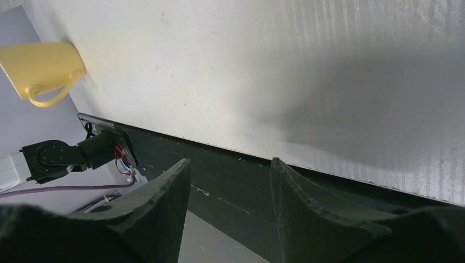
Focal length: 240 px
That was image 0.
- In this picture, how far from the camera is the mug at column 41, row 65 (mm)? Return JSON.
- {"estimate_mm": 369}
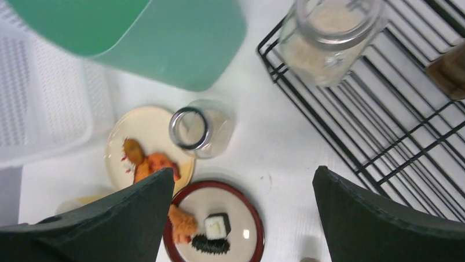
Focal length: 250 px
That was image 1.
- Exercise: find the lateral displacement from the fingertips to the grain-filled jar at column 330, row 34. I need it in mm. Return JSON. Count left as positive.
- {"left_mm": -69}
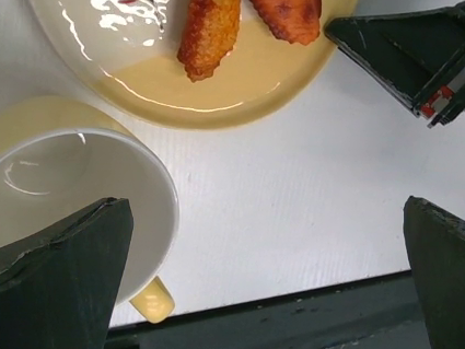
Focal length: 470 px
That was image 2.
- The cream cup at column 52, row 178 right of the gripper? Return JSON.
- {"estimate": false}
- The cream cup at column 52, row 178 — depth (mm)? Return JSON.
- {"estimate_mm": 265}
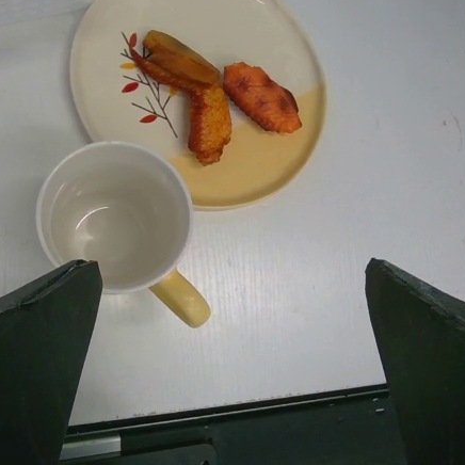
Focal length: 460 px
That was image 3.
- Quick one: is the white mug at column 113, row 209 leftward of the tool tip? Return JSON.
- {"estimate": true}
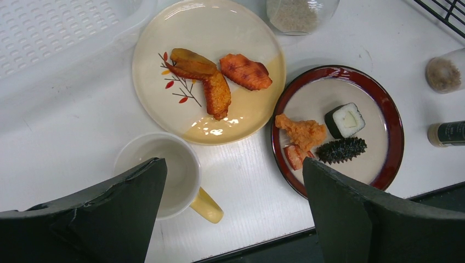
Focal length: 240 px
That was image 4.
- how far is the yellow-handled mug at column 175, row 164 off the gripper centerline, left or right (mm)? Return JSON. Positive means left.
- {"left_mm": 58}
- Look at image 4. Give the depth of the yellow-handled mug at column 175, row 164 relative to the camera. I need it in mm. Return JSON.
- {"estimate_mm": 234}
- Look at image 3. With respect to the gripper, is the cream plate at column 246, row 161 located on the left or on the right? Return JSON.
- {"estimate": "right"}
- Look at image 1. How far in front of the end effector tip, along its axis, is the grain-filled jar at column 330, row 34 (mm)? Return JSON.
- {"estimate_mm": 111}
